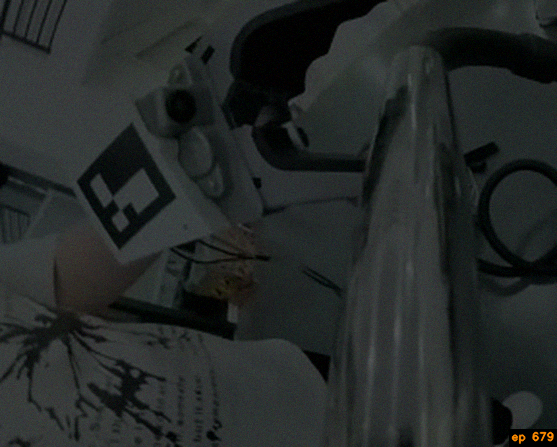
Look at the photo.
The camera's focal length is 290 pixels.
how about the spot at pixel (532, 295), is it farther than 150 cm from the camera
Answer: no
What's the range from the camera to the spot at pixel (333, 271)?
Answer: 174.4 cm
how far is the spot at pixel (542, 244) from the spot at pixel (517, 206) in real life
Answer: 20.6 cm
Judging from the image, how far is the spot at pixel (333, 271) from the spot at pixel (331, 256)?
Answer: 12.2 cm
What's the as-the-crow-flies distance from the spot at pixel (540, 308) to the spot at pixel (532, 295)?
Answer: 5.9 cm
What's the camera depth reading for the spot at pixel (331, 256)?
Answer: 183.2 cm
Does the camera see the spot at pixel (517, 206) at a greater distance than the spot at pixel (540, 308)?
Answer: yes
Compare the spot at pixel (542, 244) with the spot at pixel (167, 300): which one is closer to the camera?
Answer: the spot at pixel (542, 244)
